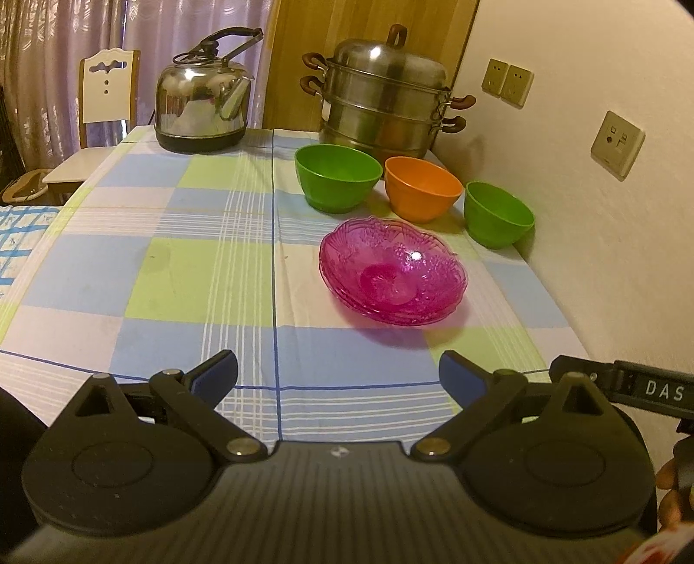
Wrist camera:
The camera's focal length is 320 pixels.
- Point to the wall.
- column 586, row 269
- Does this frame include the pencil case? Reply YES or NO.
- NO
- Give the pixel coordinates of a desk.
- column 182, row 269
